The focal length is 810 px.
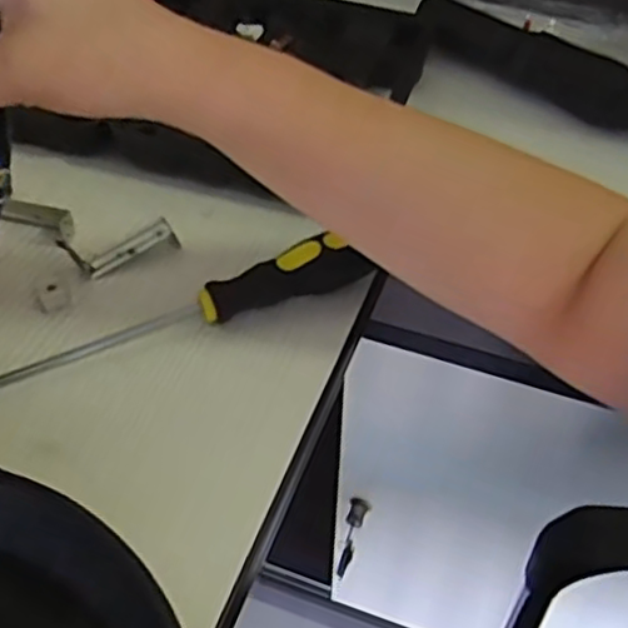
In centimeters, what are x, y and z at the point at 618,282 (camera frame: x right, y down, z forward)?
(13.3, -1.4, 34.8)

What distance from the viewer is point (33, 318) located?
16.64 inches

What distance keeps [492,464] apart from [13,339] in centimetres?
43.7

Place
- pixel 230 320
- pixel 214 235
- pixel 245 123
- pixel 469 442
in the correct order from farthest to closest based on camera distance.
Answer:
1. pixel 469 442
2. pixel 214 235
3. pixel 230 320
4. pixel 245 123

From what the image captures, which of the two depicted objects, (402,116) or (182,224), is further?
(182,224)

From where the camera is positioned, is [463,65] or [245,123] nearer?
[245,123]

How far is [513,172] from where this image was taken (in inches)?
13.95

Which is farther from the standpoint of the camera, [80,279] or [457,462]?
[457,462]

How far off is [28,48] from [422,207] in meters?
0.159

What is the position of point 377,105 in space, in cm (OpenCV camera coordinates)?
(2.7, -8.9, 34.0)

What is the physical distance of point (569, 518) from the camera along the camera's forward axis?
0.512 m

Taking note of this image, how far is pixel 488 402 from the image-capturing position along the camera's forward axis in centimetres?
64.7

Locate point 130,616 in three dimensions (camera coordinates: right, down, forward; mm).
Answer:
(-69, 114, 312)

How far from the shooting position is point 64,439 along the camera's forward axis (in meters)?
0.379

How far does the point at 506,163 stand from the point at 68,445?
23.7cm

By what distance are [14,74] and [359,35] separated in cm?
35.6

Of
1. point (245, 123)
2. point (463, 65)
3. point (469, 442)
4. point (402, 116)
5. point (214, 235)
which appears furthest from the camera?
point (469, 442)

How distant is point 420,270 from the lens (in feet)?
1.206

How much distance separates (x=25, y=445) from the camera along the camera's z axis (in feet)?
1.226

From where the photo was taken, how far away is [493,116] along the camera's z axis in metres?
0.568

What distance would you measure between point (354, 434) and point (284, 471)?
0.354m

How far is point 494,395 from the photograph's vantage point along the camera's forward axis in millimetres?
641

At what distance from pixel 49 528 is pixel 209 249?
7.15 inches
